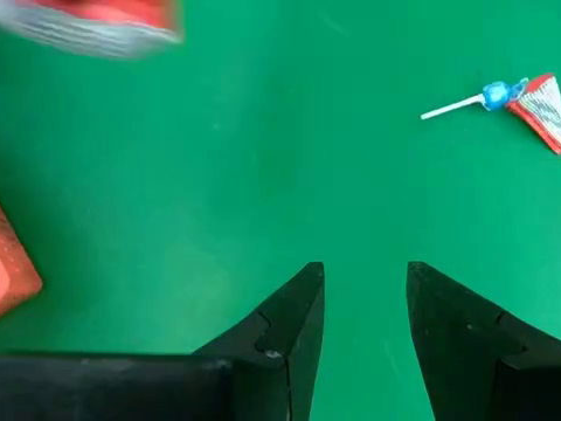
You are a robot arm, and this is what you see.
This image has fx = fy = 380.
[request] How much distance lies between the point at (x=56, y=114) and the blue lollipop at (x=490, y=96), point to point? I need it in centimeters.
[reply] roughly 32.3 cm
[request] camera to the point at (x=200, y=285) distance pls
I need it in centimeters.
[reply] roughly 25.6 cm
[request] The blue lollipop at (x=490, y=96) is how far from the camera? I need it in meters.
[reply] roughly 0.279 m
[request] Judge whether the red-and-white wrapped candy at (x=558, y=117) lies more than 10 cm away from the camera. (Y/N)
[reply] Y
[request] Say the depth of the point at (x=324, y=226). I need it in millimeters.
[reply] roughly 266 mm
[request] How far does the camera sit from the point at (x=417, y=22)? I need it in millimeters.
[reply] roughly 310 mm
